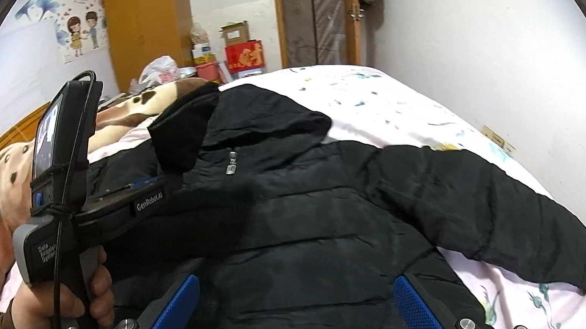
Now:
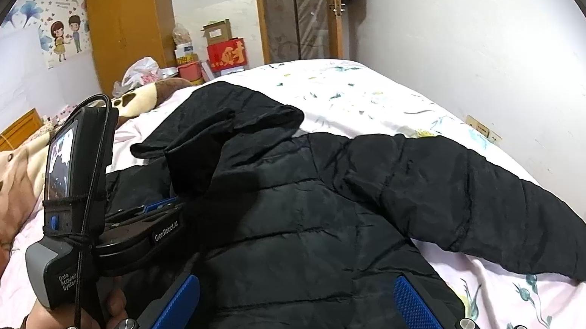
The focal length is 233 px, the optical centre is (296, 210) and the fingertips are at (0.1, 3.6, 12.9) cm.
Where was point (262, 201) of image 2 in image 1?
[295, 206]
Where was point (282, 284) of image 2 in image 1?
[321, 287]
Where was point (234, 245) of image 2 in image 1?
[269, 249]
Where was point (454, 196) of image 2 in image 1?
[478, 208]
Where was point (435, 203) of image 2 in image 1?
[461, 214]
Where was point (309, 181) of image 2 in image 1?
[342, 188]
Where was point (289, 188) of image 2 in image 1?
[323, 195]
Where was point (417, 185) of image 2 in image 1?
[445, 197]
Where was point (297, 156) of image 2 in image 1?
[328, 163]
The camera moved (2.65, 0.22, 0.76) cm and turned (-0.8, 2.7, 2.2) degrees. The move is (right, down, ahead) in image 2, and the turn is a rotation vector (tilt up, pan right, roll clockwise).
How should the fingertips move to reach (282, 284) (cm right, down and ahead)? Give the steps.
In image 1: (321, 287)
Lens distortion: small
Corrected for the turn = (321, 287) rotated by (0.8, -2.7, -2.2) degrees = (313, 282)
Disparity in x = 313 - 282 = 31 px
Pixels from centre = 313 - 296 = 17 px
Depth = (focal length * move right - pixels from centre * move ahead) / disparity = (233 * 2.65 - 17 * 0.76) / 31 = (617.45 - 12.92) / 31 = 604.53 / 31 = 19.5 cm
Right of the camera: about -1.3 cm
Down from the camera: about 6.4 cm
From the fingertips = (right, down, depth) - fingertips = (-1.3, 6.4, 19.5) - (0.1, 3.6, 12.9) = (-1.4, 2.8, 6.6) cm
Is that point where the fingertips would close? no
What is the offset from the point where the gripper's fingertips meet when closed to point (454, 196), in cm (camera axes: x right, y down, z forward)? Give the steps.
In image 1: (478, 208)
Lens distortion: too large to triangulate
Depth by eye: about 20.1 cm
Right of the camera: about 16.4 cm
Down from the camera: about -1.5 cm
From the fingertips = (right, down, depth) - fingertips = (16.4, -1.5, 20.1) - (0.1, 3.6, 12.9) = (16.3, -5.1, 7.2) cm
Is that point where the fingertips would close? no
